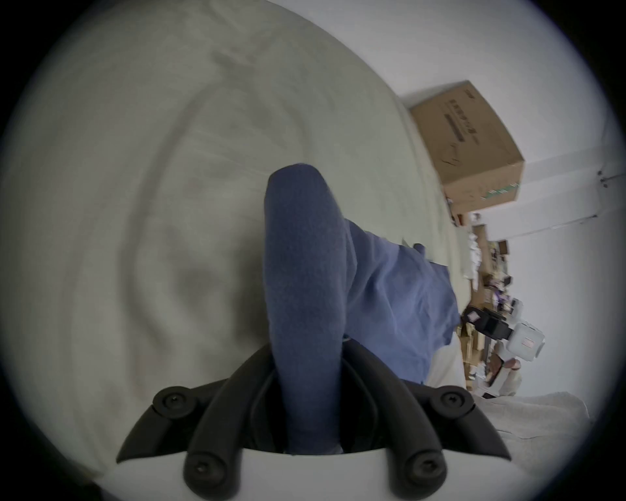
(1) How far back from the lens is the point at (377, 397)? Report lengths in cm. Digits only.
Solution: 4.8
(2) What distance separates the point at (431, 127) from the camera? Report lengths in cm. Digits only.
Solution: 66.9
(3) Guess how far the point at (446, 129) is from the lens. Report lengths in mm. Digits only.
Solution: 609
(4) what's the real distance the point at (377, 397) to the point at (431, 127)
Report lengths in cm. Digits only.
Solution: 107.8
